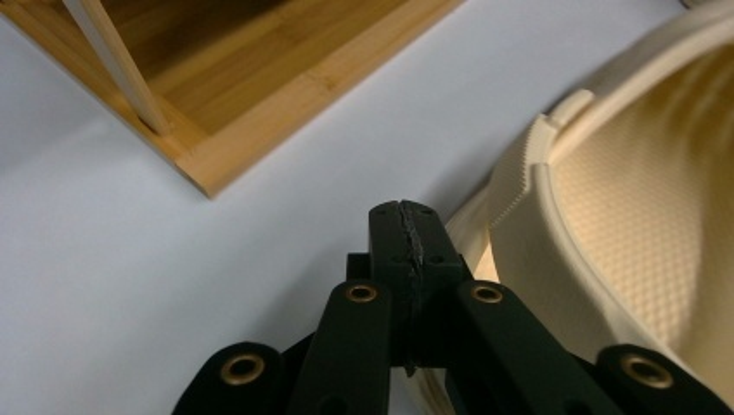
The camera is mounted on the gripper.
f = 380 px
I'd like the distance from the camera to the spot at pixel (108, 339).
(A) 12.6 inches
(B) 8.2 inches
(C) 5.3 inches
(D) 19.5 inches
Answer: C
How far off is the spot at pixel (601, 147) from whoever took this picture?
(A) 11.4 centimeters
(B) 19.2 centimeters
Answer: B
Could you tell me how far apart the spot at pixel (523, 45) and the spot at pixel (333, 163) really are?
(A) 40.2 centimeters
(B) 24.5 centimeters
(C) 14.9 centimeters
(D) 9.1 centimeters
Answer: C
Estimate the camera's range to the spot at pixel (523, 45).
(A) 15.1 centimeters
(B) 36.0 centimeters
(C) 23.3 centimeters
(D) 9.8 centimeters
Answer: C
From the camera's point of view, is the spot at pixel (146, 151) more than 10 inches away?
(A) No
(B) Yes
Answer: A
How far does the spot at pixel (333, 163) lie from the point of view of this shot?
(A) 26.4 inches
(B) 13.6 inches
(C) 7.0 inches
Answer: C
